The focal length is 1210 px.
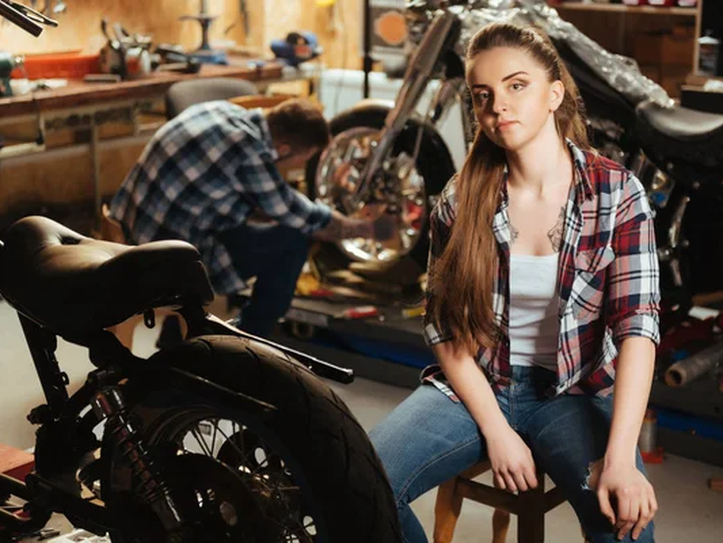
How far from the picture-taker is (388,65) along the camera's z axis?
623cm

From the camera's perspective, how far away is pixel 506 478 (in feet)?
7.03

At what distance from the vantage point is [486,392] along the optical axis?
2.20 metres

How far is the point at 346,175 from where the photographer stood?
4684 millimetres

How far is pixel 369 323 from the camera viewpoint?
4066 millimetres

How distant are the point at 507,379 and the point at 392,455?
0.88 feet

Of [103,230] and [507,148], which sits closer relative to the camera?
[507,148]

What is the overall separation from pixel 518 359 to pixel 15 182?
4.32 metres

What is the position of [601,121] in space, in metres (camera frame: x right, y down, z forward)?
(0.77, -0.48, 3.86)

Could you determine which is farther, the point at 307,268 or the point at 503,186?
the point at 307,268

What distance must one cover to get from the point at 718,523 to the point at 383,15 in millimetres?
3779

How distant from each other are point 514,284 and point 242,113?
175 cm

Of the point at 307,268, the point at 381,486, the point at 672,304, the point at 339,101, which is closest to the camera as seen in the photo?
the point at 381,486

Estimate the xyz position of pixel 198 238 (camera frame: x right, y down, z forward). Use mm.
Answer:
(-508, -104, 3784)

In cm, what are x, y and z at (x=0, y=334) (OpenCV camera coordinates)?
(-136, 24, 458)

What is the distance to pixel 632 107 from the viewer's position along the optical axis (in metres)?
3.77

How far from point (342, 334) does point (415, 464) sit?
2012mm

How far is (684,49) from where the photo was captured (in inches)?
238

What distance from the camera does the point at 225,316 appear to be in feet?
14.8

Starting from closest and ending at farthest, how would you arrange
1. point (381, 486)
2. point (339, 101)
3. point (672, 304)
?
point (381, 486), point (672, 304), point (339, 101)

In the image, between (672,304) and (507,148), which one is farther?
(672,304)

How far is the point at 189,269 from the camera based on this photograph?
2030 mm

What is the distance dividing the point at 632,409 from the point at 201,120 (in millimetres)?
2032
